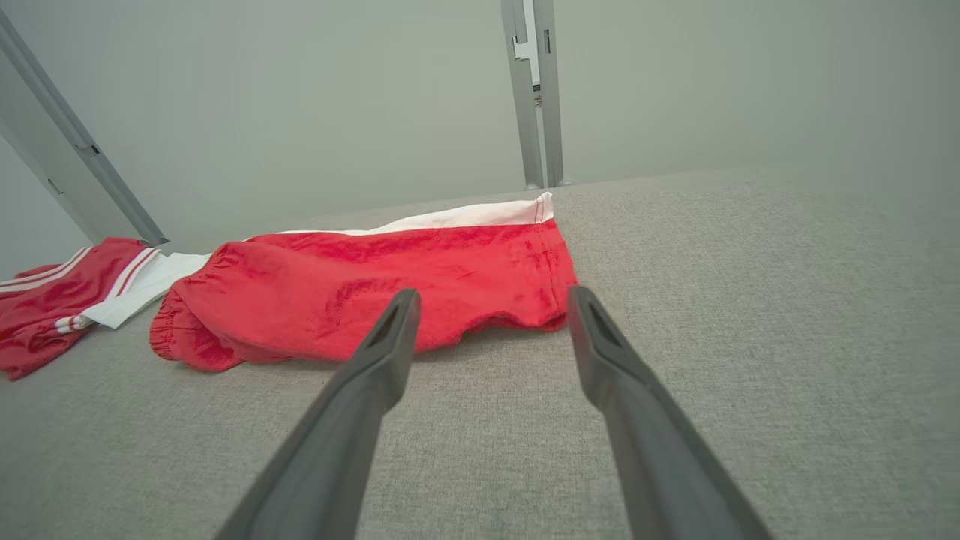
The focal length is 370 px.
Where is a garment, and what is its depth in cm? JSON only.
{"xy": [285, 298], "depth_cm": 25.3}
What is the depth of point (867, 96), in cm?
56.9
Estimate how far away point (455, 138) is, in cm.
71.9
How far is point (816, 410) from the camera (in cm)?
16.9
